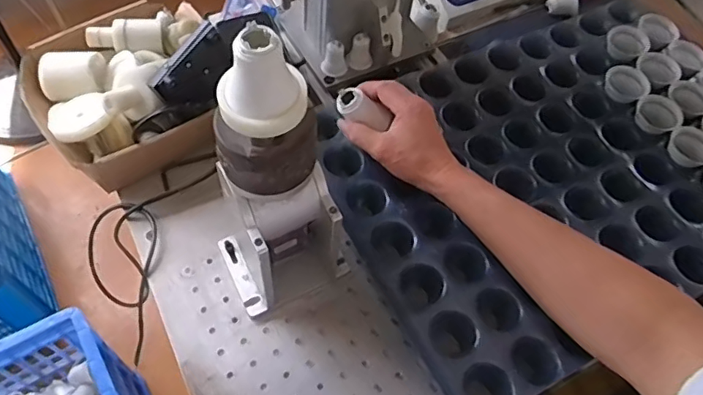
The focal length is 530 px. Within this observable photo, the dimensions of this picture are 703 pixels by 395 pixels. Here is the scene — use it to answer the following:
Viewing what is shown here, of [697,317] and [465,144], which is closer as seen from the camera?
[697,317]

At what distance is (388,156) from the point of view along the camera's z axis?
0.543 meters

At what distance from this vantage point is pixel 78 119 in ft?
1.903

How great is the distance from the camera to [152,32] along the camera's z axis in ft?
2.190

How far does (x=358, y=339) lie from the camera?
556mm

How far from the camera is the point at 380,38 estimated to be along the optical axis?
25.84 inches

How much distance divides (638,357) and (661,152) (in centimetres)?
30.1

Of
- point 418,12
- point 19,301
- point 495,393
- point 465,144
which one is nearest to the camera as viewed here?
point 495,393

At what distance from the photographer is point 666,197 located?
1.972 ft

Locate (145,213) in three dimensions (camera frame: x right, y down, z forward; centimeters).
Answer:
(-24.0, 1.8, 60.2)

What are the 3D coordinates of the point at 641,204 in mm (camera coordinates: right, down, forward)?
(313, 7, 589)

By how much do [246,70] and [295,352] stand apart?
0.318 m

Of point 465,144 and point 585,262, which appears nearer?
point 585,262

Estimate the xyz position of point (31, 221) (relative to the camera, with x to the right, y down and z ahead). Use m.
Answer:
(-0.973, 0.072, 1.562)

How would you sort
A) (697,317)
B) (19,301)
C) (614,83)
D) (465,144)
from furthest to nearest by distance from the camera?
(19,301) > (614,83) > (465,144) > (697,317)

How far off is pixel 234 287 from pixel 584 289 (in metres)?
0.341

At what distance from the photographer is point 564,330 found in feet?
1.660

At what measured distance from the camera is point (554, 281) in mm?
486

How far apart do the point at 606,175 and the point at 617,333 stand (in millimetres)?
234

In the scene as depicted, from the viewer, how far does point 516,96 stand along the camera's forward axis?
0.674 m

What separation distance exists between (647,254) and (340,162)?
341mm

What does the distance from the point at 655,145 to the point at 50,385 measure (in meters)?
1.159

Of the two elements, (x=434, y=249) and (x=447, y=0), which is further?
(x=447, y=0)
